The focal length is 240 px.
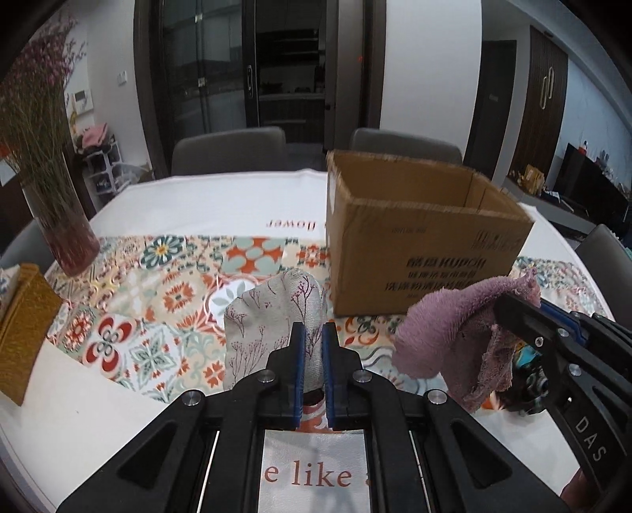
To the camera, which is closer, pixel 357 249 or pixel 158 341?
pixel 357 249

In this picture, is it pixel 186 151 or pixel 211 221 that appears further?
pixel 186 151

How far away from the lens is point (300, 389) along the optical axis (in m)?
0.078

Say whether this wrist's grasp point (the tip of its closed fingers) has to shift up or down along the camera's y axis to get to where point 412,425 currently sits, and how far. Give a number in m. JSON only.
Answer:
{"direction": "down", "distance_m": 0.017}

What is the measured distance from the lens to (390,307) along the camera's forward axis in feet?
0.904

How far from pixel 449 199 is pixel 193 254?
427 millimetres

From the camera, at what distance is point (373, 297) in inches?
10.25

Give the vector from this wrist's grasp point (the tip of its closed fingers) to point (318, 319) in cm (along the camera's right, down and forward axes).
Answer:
(0.3, -0.7, 0.1)

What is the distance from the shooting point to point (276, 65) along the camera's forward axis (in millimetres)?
2558

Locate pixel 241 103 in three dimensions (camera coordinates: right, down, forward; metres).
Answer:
(-0.454, -1.044, 1.236)

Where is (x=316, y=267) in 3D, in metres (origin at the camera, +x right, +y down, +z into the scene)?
(0.004, -0.002, 0.355)

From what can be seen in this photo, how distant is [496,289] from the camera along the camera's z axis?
100mm

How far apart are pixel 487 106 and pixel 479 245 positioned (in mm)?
3529

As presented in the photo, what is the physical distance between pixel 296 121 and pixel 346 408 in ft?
11.482

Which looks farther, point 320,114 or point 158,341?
point 320,114

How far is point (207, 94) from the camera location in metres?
1.167

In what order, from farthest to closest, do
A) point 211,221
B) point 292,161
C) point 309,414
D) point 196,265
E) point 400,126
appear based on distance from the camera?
point 292,161 → point 400,126 → point 211,221 → point 196,265 → point 309,414

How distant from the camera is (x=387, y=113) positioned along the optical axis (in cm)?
112.8

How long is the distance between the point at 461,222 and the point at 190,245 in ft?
1.338

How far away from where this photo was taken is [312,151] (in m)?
2.936

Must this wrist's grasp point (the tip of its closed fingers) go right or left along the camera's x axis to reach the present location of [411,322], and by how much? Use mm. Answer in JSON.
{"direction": "right", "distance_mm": 66}

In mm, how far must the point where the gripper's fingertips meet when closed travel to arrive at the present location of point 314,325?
4

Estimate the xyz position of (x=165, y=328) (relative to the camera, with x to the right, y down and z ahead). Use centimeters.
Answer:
(-19.3, 7.8, 26.8)

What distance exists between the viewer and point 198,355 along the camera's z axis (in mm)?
247

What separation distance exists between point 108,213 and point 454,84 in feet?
5.665

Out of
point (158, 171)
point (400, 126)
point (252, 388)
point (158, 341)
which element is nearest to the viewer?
point (252, 388)

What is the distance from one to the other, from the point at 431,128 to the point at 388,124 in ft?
0.894
